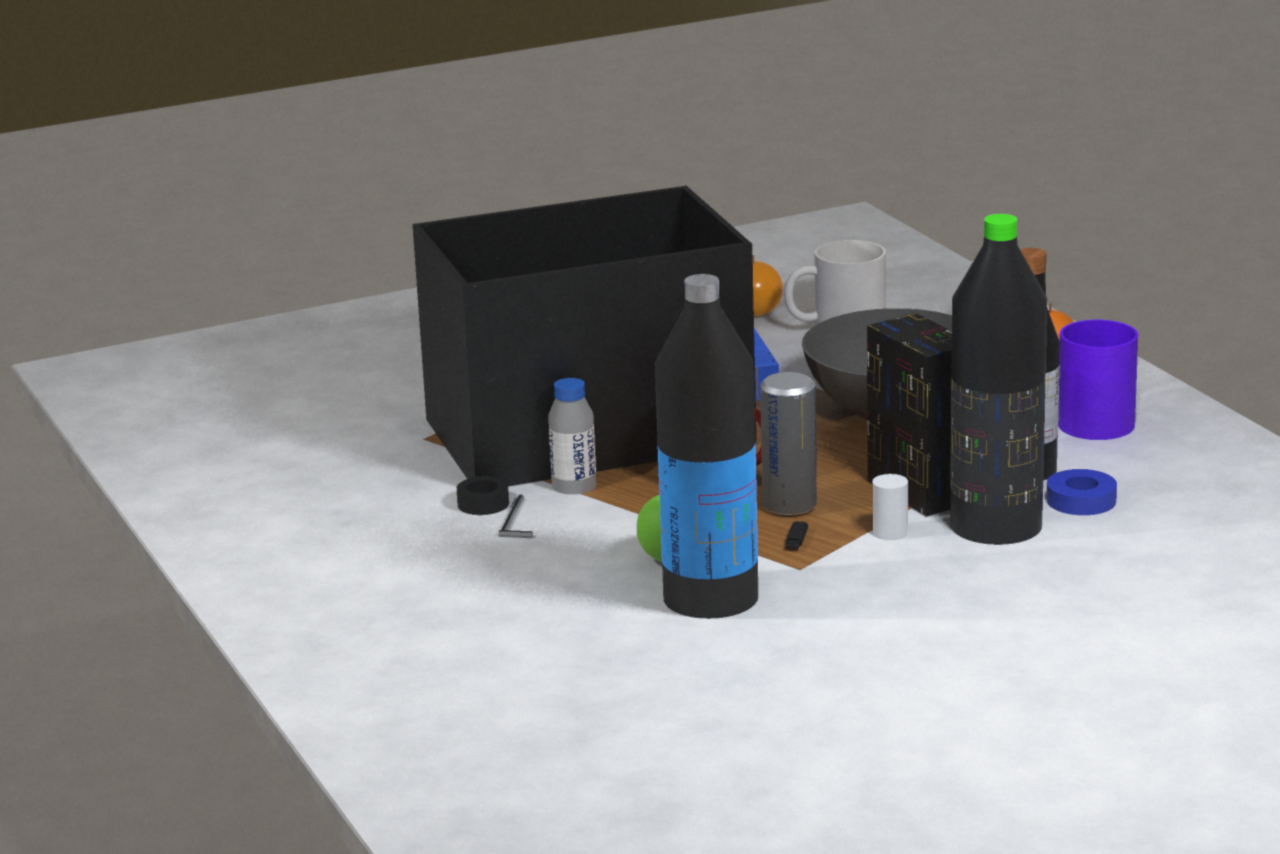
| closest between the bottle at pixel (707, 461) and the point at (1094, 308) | The bottle at pixel (707, 461) |
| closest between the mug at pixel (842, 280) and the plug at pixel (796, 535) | The plug |
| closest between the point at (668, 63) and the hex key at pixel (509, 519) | The hex key at pixel (509, 519) |
